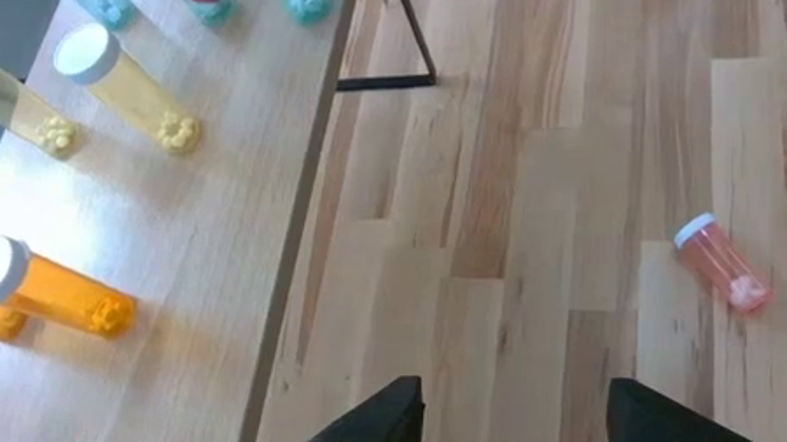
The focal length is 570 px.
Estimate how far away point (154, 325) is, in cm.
25.1
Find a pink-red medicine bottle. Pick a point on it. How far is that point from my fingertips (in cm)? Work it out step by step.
Where the fingertips would meet: pixel (526, 406), depth ≈ 11.0 cm
Pink-red medicine bottle: pixel (705, 247), depth ≈ 35.1 cm
Forward = object depth - fingertip depth = 35.1 - 11.0 = 24.1 cm
Right of the fingertips ≈ 13.4 cm
Down from the fingertips ≈ -5.6 cm
Distance = sqrt(forward^2 + right^2 + down^2) = sqrt(24.1^2 + 13.4^2 + (-5.6)^2) = 28.1 cm
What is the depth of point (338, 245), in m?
0.42
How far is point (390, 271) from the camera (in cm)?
39.9
